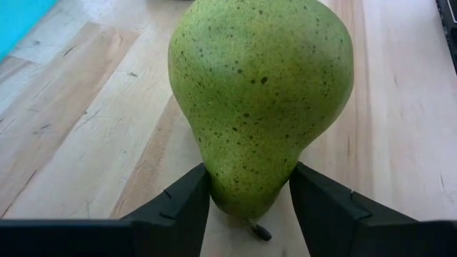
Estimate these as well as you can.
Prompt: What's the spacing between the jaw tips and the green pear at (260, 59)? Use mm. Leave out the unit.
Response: 58

